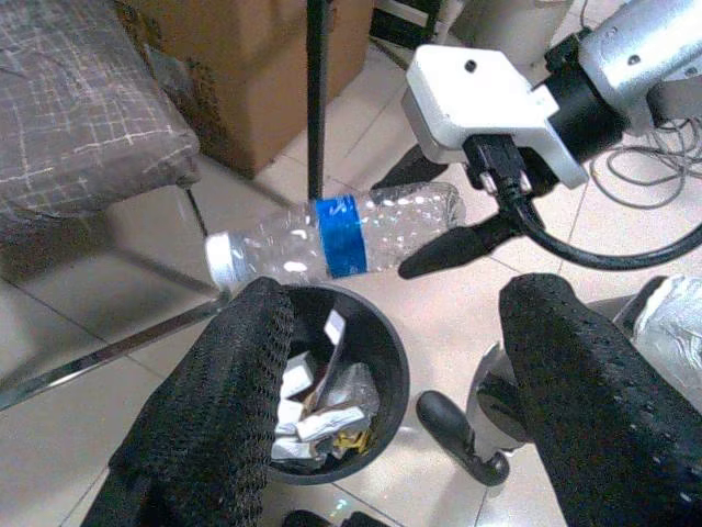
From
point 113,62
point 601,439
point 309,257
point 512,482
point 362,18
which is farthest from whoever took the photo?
point 362,18

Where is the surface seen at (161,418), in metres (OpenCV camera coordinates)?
(-0.027, 0.022, 0.062)

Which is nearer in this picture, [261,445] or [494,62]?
[261,445]

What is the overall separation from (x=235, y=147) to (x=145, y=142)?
48.0cm

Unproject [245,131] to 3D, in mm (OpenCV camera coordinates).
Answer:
(-212, -252, 859)

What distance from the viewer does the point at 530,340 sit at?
0.089 meters

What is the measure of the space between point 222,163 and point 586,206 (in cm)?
82.0

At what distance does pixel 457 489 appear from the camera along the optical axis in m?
0.708

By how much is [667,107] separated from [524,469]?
698mm

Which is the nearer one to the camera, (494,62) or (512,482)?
(494,62)

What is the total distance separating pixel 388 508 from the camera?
2.250 ft

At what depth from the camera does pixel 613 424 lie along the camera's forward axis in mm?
62

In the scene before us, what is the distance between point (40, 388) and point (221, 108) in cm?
55.7

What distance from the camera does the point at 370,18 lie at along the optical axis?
3.361ft

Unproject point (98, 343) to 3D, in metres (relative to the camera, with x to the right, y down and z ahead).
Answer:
(-0.428, 0.133, 0.741)

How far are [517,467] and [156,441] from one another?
801mm

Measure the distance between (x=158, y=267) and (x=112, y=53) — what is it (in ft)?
1.428

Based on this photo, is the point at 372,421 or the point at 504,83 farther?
the point at 372,421

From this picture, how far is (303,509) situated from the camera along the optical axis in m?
0.674

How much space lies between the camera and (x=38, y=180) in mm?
417

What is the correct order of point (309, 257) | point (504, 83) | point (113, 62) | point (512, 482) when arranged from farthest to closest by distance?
point (512, 482)
point (113, 62)
point (309, 257)
point (504, 83)

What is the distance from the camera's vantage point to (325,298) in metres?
0.627

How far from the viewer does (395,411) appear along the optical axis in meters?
0.541
